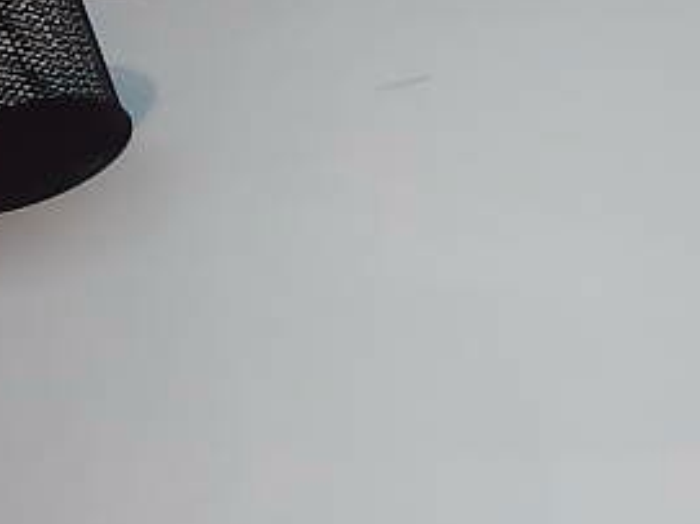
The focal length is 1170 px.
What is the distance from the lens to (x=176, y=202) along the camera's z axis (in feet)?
1.412

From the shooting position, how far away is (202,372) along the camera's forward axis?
1.138 ft

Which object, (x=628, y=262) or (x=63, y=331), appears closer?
(x=628, y=262)

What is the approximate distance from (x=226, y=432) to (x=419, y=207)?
11.0 centimetres

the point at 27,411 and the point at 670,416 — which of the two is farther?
the point at 27,411

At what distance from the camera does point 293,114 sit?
0.467 metres

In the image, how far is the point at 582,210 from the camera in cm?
37.1

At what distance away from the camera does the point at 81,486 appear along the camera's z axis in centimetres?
31.9

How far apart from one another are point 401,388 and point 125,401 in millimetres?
79

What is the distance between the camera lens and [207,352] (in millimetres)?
354

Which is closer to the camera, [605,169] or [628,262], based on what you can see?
[628,262]

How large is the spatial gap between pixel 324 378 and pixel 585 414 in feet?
0.250

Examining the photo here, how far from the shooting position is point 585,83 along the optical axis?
1.444 feet

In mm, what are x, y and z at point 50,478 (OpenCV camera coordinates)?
(-77, 57, 325)

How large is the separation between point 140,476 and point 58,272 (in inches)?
4.48

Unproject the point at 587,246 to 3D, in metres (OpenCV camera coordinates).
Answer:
(0.072, -0.005, 0.354)

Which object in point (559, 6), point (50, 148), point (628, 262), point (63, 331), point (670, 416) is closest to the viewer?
point (670, 416)

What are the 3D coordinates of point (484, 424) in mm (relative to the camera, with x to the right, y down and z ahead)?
(34, 42, 301)

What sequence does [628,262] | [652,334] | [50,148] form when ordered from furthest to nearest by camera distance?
[50,148] > [628,262] > [652,334]

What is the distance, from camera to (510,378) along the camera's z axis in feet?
1.030

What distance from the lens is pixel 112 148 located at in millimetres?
469

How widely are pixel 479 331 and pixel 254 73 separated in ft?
0.696

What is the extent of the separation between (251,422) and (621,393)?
0.099 m
